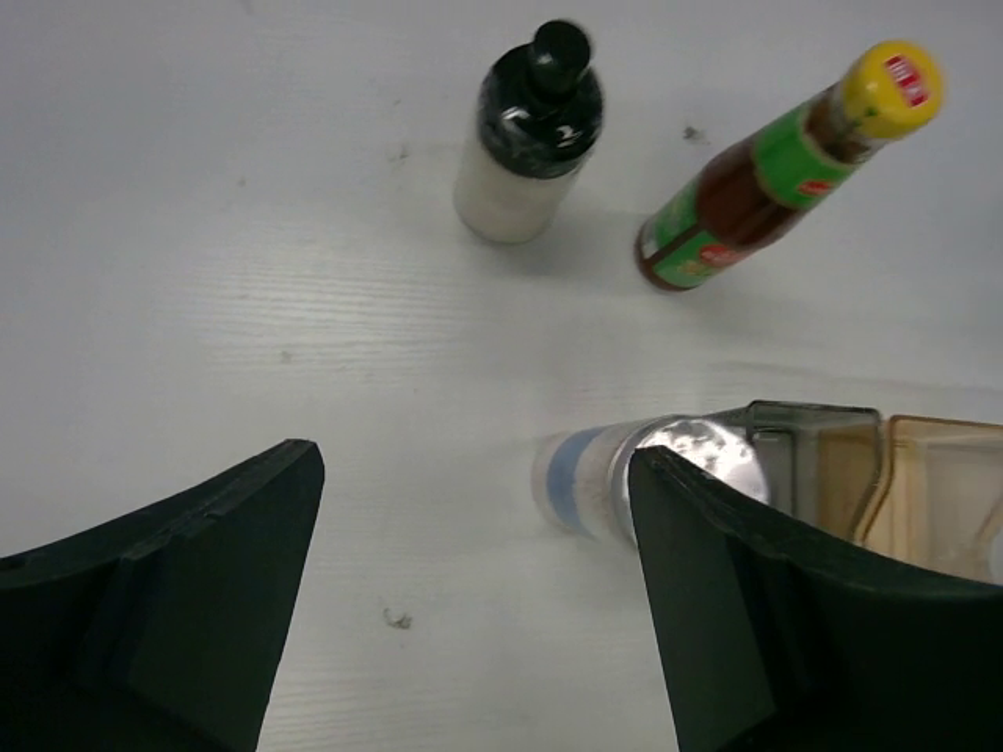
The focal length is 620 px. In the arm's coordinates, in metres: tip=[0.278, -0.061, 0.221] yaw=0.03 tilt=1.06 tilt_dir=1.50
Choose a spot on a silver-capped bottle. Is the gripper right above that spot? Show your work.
Silver-capped bottle: at (604, 478)
Spot straight below the gripper: (419, 475)
Error right in the image ≈ 0.060 m
Error up in the image ≈ -0.004 m
Image right, in the arm's axes = (cos(yaw), sin(yaw)) = (cos(0.03), sin(0.03)) = (1.000, 0.030)
Image up, in the arm's axes = (-sin(yaw), cos(yaw)) = (-0.030, 1.000)
Move = error right * image right + error up * image up = 0.060 * (1.000, 0.030) + (-0.004) * (-0.030, 1.000) = (0.060, -0.002) m
Target = tip + move = (0.278, -0.061) + (0.060, -0.002) = (0.338, -0.063) m
Length of the move = sqrt(0.060^2 + (-0.002)^2) = 0.060 m
Lined up (within 0.02 m)? 0.060 >= 0.02, so no
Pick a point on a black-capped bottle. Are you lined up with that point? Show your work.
Black-capped bottle: at (525, 133)
Spot straight below the gripper: (419, 475)
Error right in the image ≈ 0.034 m
Error up in the image ≈ 0.144 m
Image right, in the arm's axes = (cos(yaw), sin(yaw)) = (cos(0.03), sin(0.03)) = (1.000, 0.030)
Image up, in the arm's axes = (-sin(yaw), cos(yaw)) = (-0.030, 1.000)
Move = error right * image right + error up * image up = 0.034 * (1.000, 0.030) + 0.144 * (-0.030, 1.000) = (0.030, 0.145) m
Target = tip + move = (0.278, -0.061) + (0.030, 0.145) = (0.308, 0.084) m
Length of the move = sqrt(0.030^2 + 0.145^2) = 0.148 m
Lined up (within 0.02 m)? 0.148 >= 0.02, so no
